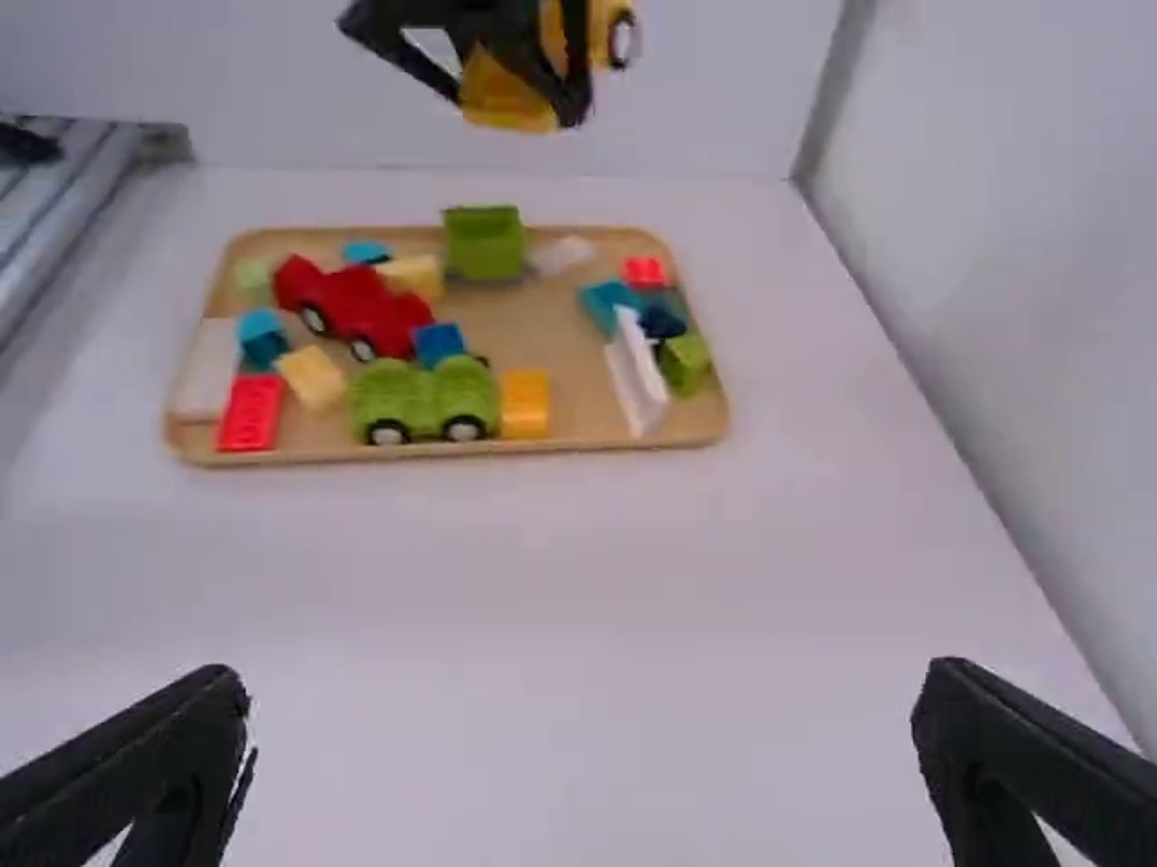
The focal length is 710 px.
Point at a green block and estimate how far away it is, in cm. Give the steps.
Position in the image: (483, 242)
Edges: (445, 243), (525, 243)
Size in the image = 525 - 445 = 80 px
Real size ~ 6.4 cm
Depth = focal length * real size / size in the image = 710 * 6.4 / 80 = 56.8 cm
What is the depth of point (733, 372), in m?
0.553
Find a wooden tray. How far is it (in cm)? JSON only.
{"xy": [597, 430], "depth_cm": 49.2}
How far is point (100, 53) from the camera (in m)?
0.627
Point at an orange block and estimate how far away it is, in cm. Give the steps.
Position in the image: (525, 405)
Edges: (501, 404), (550, 404)
Size in the image = 550 - 501 = 49 px
Real size ~ 3.3 cm
Depth = focal length * real size / size in the image = 710 * 3.3 / 49 = 47.8 cm
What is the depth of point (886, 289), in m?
0.650
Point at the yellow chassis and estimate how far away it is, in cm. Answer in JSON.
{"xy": [510, 93], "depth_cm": 32.6}
